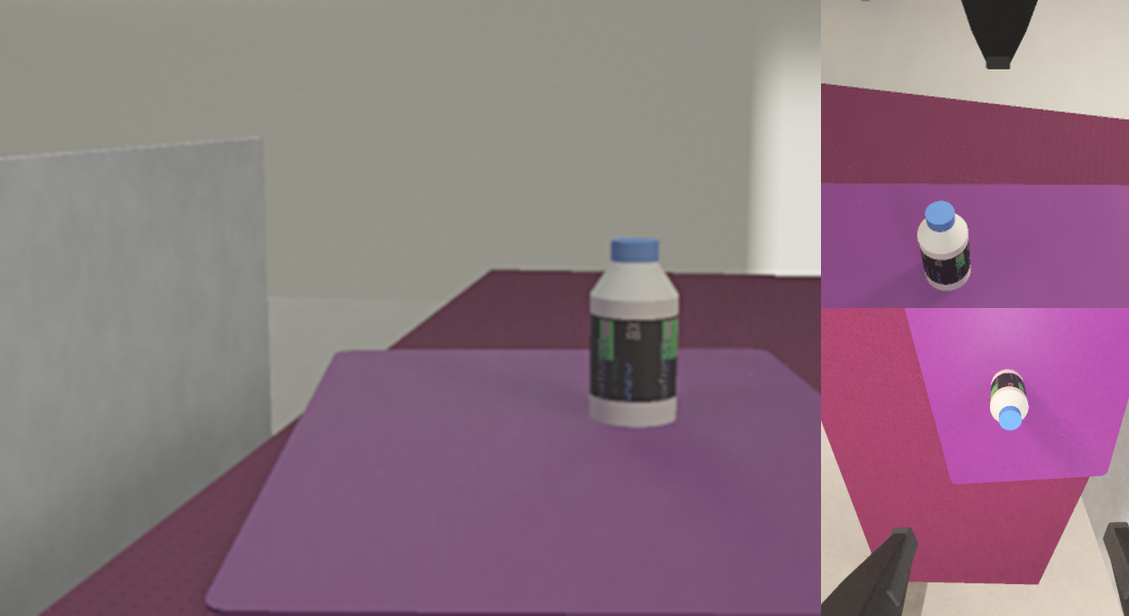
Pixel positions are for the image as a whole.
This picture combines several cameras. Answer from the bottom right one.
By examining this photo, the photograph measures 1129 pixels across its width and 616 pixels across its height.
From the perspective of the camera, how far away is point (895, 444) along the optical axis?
506 millimetres

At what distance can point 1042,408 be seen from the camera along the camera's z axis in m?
0.424

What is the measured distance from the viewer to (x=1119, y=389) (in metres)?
0.386

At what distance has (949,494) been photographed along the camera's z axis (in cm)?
59.0

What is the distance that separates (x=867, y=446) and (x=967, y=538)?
36.1cm

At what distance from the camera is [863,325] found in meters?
0.371

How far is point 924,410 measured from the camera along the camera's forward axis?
17.75 inches

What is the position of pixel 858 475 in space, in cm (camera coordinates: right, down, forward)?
(-24.1, 2.8, 56.9)

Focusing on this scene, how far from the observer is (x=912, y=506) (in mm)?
626

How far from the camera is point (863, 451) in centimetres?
52.4

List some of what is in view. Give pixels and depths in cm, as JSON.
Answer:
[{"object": "bottle", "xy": [1008, 399], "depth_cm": 32.2}]

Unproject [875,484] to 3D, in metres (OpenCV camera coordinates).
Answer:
(-0.214, 0.049, 0.584)
